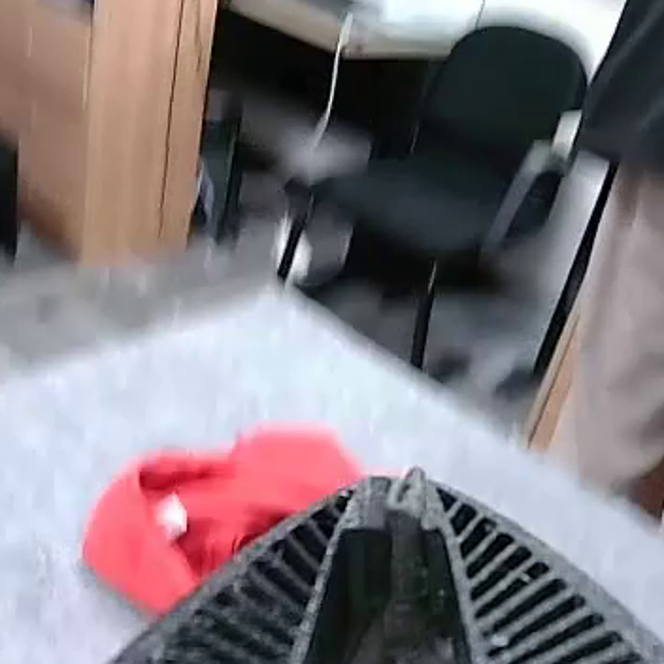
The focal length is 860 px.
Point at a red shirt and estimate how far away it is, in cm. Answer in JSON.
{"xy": [215, 506], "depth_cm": 53.4}
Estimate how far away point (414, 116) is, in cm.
213.8
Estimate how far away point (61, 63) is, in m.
1.900
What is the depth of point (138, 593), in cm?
48.4
